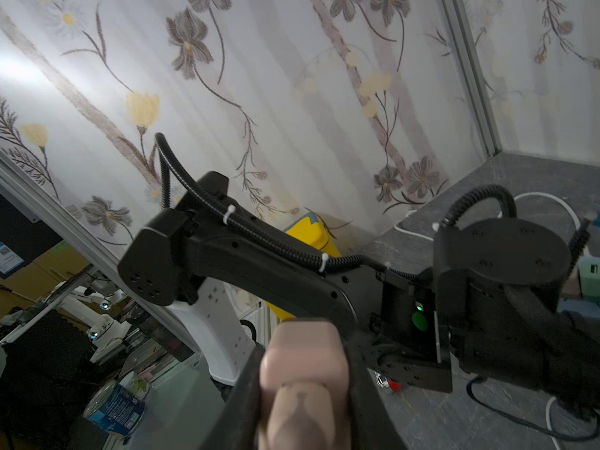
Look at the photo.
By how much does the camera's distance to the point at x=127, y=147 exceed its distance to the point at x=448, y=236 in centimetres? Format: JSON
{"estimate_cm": 41}
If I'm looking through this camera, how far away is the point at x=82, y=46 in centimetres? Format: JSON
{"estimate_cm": 51}
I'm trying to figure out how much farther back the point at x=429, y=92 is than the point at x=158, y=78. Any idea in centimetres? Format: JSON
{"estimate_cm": 10}
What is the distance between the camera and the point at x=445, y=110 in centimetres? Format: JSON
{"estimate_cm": 67}
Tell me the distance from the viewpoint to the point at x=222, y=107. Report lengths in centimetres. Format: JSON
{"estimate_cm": 59}
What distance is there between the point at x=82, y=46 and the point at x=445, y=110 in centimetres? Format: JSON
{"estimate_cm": 85}
